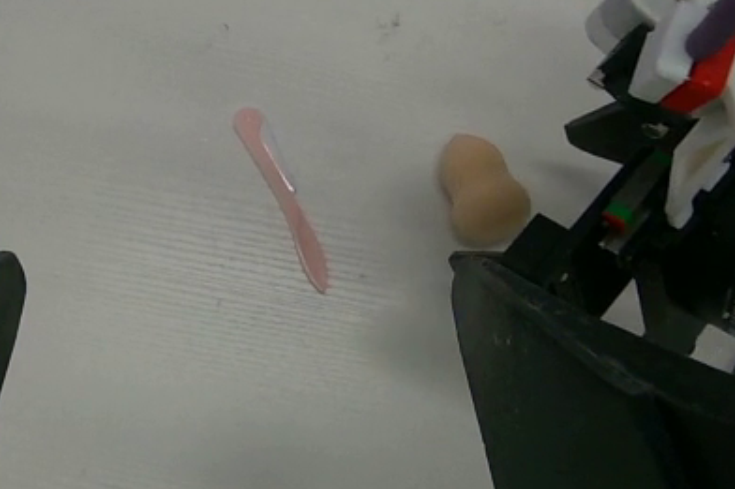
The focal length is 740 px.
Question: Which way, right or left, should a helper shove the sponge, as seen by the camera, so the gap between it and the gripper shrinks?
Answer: Left.

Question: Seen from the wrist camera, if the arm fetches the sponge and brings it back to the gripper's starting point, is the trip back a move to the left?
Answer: Yes.

